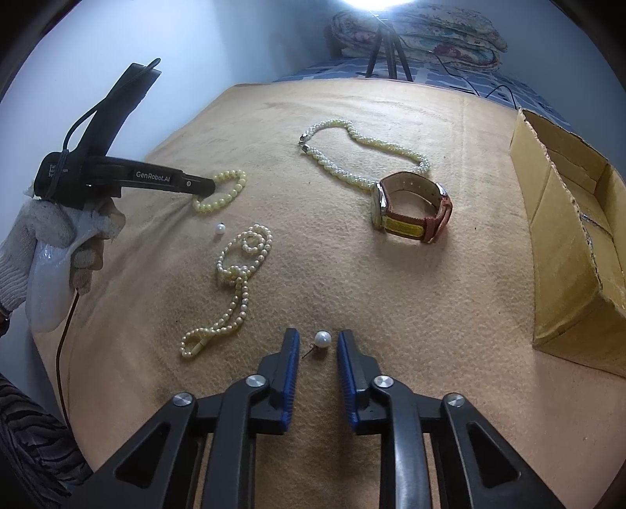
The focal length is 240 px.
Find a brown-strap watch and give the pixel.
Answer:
(410, 212)

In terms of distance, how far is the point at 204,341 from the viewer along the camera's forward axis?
137 millimetres

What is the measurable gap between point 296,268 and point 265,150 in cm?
17.7

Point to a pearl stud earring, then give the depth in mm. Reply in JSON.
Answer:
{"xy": [322, 338], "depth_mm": 120}

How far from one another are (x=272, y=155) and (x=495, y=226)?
230 mm

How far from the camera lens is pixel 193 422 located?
0.059m

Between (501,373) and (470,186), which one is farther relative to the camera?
(470,186)

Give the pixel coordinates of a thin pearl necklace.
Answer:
(238, 275)

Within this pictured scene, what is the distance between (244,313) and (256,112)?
14.79 inches

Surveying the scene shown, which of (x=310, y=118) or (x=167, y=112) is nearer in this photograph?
(x=310, y=118)

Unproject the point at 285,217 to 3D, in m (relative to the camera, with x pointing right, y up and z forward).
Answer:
(-0.023, 0.043, 0.182)

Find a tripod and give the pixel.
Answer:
(387, 50)

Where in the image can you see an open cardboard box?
[567,235]

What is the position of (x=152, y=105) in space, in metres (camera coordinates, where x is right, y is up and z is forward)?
(-0.349, 0.359, 0.333)

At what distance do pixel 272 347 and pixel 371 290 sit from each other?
0.065 meters

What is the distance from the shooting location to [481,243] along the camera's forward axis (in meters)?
0.138

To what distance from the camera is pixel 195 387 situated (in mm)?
123

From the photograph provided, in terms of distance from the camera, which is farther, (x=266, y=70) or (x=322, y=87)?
(x=266, y=70)

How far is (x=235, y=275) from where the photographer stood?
15.7 centimetres

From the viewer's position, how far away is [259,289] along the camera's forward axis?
15.0 cm

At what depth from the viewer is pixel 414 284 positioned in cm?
13.3

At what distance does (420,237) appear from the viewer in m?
0.142
